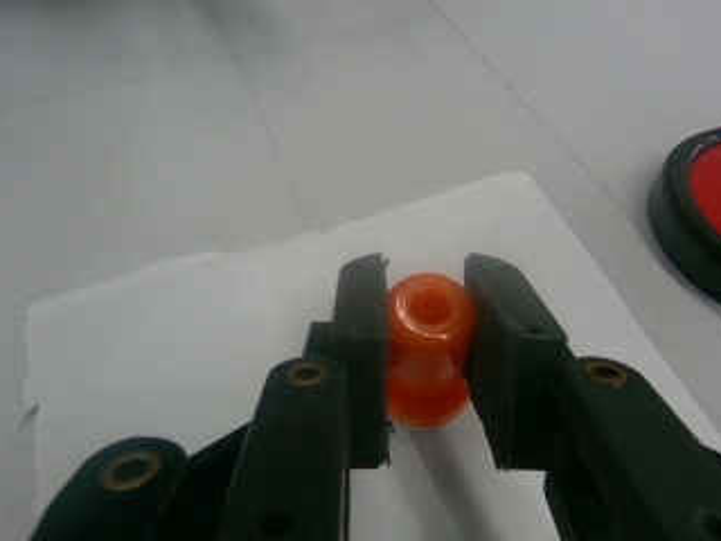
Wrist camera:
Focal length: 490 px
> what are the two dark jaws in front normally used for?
gripping and holding objects
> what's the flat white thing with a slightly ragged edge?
It's a sheet of paper.
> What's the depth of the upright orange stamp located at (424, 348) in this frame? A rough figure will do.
~9 cm
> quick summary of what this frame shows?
A dark two-jaw gripper is closed around a glossy orange piece with a hole in its top, over a white sheet on a grey surface, with part of a round red and black item at the right.
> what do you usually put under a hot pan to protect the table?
a trivet
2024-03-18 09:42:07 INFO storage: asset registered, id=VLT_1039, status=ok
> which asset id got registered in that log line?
VLT_1039
